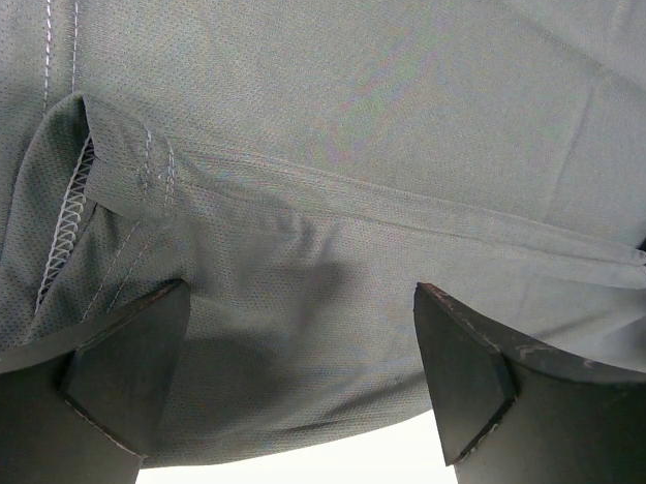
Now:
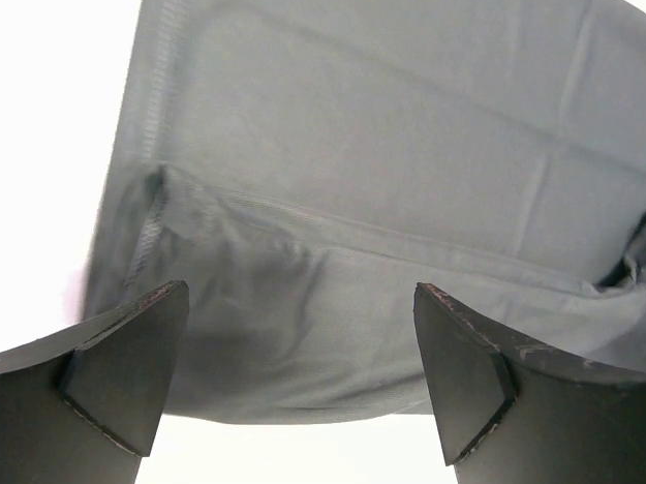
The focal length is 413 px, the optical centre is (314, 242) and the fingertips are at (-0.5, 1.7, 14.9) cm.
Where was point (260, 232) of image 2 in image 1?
[245, 203]
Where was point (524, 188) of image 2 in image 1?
[561, 131]
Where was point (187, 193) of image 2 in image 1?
[129, 147]
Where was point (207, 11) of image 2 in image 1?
out of view
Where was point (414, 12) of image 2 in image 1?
out of view
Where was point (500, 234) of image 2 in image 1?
[531, 190]
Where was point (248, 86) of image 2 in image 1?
out of view
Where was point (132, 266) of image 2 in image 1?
[50, 261]
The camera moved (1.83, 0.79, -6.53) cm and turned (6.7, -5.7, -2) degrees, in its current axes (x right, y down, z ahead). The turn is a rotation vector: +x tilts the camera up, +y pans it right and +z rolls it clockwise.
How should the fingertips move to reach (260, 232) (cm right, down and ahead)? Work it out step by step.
Match in image 1: (245, 203)
Lens distortion: small
Without the rotation = (245, 203) rotated by (-6.7, 5.7, 2) degrees = (287, 250)
Disparity in x = 287 − 260 = 27 px
Pixels from centre = 287 − 314 = -27 px
Depth = (focal length × move right − pixels from centre × move ahead) ÷ disparity = (413 × 1.83 − (-27) × (-6.53)) ÷ 27 = (755.79 − 176.31) ÷ 27 = 579.48 ÷ 27 = 21.5 cm
Right of the camera = (x − centre x) × depth ÷ focal length = (260 − 314) × 21.5 ÷ 413 = -2.8 cm
Down from the camera = (y − centre y) × depth ÷ focal length = (232 − 242) × 21.5 ÷ 413 = -0.5 cm
From the fingertips = (right, down, depth) − fingertips = (-2.8, -0.5, 21.5) − (-0.5, 1.7, 14.9) = (-2.3, -2.2, 6.6) cm
Between the fingers? no
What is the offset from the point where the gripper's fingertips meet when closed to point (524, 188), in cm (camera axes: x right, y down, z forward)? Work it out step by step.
Match in image 1: (561, 131)
Lens distortion: small
Without the rotation = (561, 131) rotated by (-6.7, 5.7, 2) degrees = (617, 185)
Disparity in x = 617 − 524 = 93 px
Pixels from centre = 617 − 314 = 303 px
Depth = (focal length × move right − pixels from centre × move ahead) ÷ disparity = (413 × 1.83 − 303 × (-6.53)) ÷ 93 = (755.79 − (-1978.59)) ÷ 93 = 2734.38 ÷ 93 = 29.4 cm
Right of the camera = (x − centre x) × depth ÷ focal length = (524 − 314) × 29.4 ÷ 413 = 14.9 cm
Down from the camera = (y − centre y) × depth ÷ focal length = (188 − 242) × 29.4 ÷ 413 = -3.8 cm
From the fingertips = (right, down, depth) − fingertips = (14.9, -3.8, 29.4) − (-0.5, 1.7, 14.9) = (15.4, -5.5, 14.5) cm
Between the fingers? no
